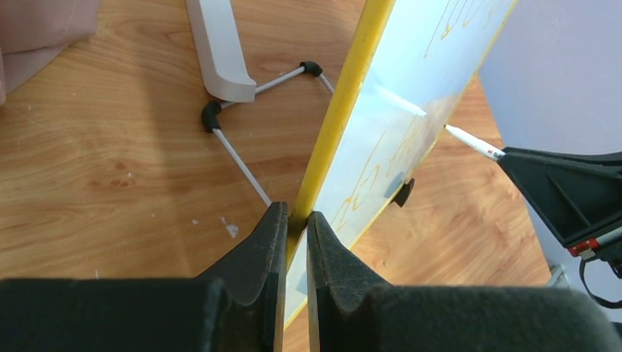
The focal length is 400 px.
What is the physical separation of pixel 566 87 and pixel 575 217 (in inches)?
20.56

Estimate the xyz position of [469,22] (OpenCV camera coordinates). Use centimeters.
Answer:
(8.2, -8.0, 20.7)

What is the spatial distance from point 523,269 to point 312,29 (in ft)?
1.628

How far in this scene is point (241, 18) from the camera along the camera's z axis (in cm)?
34.4

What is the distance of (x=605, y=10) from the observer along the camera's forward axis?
0.672 metres

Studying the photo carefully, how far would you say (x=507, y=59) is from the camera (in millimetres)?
778

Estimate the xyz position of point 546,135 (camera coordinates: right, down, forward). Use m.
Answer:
(0.439, -0.076, 0.752)

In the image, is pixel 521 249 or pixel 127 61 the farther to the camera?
pixel 521 249

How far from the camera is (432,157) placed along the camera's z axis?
20.56 inches

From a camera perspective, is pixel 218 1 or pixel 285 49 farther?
pixel 285 49

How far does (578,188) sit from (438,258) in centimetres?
18.9

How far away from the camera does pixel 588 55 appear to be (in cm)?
69.5

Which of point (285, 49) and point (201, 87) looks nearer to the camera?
point (201, 87)

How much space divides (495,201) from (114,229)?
571mm

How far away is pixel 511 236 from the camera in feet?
2.079

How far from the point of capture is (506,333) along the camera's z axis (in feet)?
0.108

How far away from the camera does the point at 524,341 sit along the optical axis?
0.107 ft

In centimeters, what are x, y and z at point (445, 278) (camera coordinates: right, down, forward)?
(15.2, 11.6, 46.0)

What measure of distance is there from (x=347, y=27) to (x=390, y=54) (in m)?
0.373

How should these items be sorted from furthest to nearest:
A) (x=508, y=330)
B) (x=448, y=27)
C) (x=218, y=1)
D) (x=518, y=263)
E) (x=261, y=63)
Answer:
(x=518, y=263), (x=261, y=63), (x=218, y=1), (x=448, y=27), (x=508, y=330)

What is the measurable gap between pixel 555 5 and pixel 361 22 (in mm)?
796

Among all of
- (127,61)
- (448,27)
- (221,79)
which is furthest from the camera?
(221,79)

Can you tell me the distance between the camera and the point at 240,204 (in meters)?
0.290
